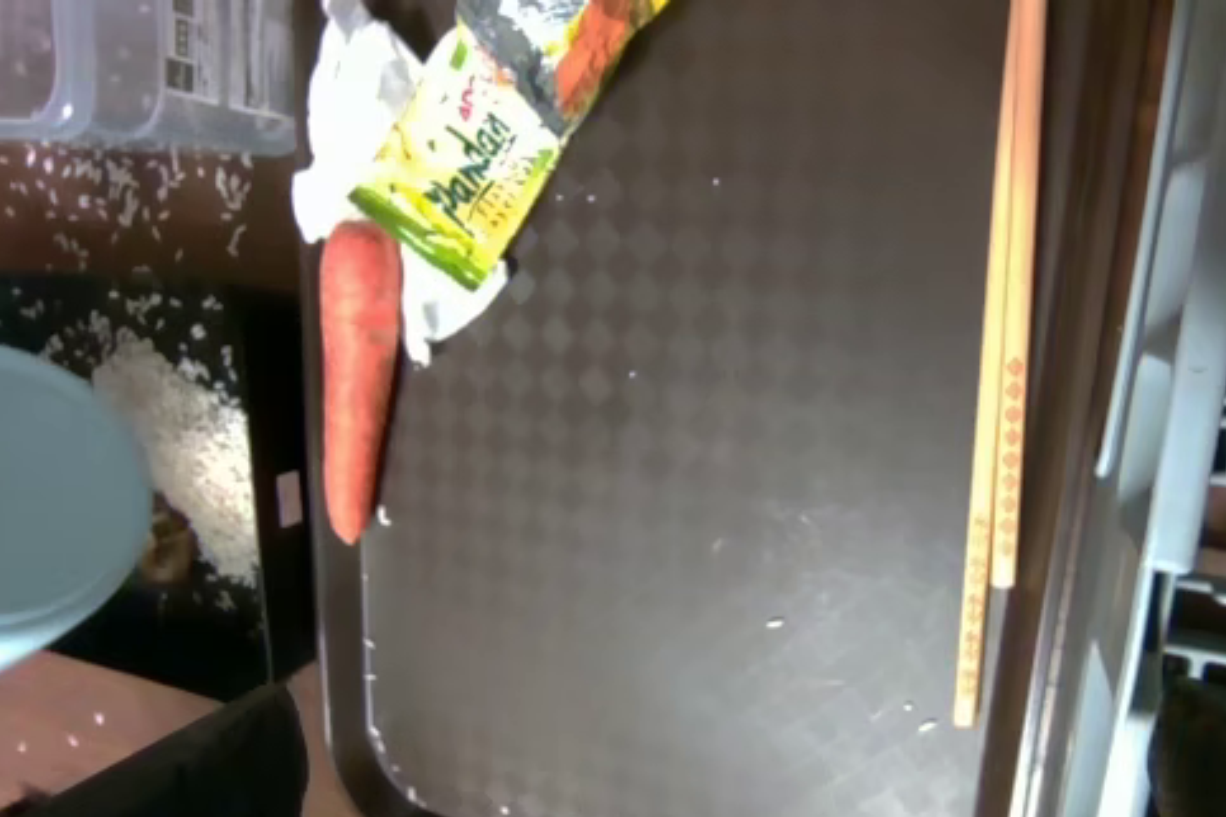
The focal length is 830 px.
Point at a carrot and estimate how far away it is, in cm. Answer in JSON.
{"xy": [361, 270], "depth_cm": 30.8}
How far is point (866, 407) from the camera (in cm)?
26.9
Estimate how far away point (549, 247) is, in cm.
30.3
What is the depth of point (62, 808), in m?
0.063
